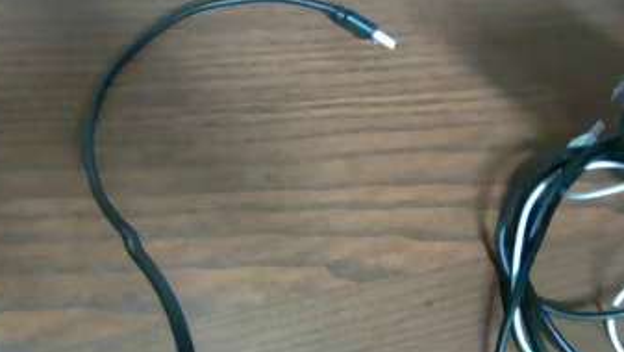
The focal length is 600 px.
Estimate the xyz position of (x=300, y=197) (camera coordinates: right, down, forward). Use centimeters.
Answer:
(-0.6, 1.1, 29.2)

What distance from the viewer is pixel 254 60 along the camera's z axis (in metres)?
0.30

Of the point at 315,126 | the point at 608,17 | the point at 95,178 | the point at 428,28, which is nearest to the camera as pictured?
the point at 95,178

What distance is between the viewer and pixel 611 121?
1.227 feet

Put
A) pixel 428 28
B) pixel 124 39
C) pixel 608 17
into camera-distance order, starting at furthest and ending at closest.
pixel 608 17 > pixel 428 28 > pixel 124 39

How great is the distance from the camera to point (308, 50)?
1.033ft

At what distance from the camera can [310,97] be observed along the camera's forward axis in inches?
12.14

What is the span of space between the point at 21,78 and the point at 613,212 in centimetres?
32.0

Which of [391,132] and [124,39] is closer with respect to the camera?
[124,39]

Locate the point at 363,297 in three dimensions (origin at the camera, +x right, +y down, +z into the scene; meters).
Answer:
(0.024, 0.058, 0.289)

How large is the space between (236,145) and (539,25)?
202 mm

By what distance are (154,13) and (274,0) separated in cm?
6.2

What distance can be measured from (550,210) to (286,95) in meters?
0.15

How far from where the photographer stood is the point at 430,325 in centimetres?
29.8

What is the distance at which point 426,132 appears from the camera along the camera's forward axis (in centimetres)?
32.7

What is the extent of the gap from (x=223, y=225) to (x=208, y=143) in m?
0.04

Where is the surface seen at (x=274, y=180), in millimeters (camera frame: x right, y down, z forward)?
(-18, 3, 289)

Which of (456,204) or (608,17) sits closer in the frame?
(456,204)

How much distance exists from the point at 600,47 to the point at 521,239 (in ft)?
0.47

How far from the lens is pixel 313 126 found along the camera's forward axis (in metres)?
0.30

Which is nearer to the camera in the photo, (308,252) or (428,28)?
(308,252)

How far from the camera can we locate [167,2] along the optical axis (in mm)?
295

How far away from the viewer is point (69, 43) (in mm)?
272
